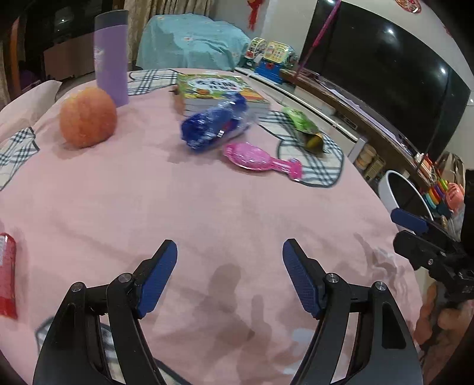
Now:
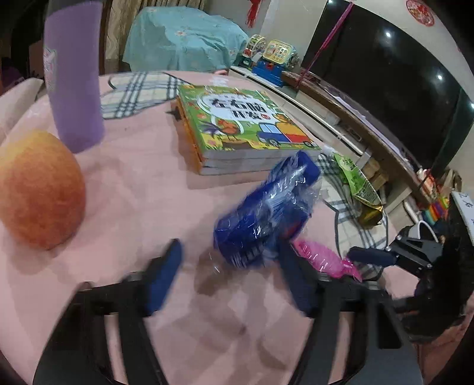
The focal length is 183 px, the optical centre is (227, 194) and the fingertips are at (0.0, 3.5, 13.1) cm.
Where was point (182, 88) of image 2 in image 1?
[179, 76]
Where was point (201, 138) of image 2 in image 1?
[184, 95]
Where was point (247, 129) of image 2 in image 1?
[215, 93]
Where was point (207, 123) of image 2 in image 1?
[189, 90]
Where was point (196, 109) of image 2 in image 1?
[184, 85]
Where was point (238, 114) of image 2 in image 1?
[213, 87]
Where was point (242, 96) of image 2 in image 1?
[221, 79]
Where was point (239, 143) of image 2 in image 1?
[206, 97]
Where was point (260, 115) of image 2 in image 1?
[229, 88]
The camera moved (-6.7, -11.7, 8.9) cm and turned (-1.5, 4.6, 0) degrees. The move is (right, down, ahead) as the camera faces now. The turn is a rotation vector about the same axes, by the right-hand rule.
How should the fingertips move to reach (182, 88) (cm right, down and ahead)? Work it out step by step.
Same point in image 1: (179, 76)
Lens distortion: too large to triangulate
Depth ≈ 22.9 cm
Right of the camera ≈ -6.6 cm
Down from the camera ≈ -15.5 cm
Offset = (right, down, depth) − fingertips = (-6.6, -15.5, 22.9) − (0.0, 3.5, 13.1) = (-6.6, -19.0, 9.8) cm
If I closed now, would that point be between the fingertips? no
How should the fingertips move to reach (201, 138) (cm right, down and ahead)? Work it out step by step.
Same point in image 1: (184, 95)
Lens distortion: too large to triangulate
Depth ≈ 16.2 cm
Right of the camera ≈ -2.5 cm
Down from the camera ≈ -5.2 cm
Offset = (right, down, depth) − fingertips = (-2.5, -5.2, 16.2) − (0.0, 3.5, 13.1) = (-2.5, -8.7, 3.1) cm
If I closed now, would that point be between the fingertips? no
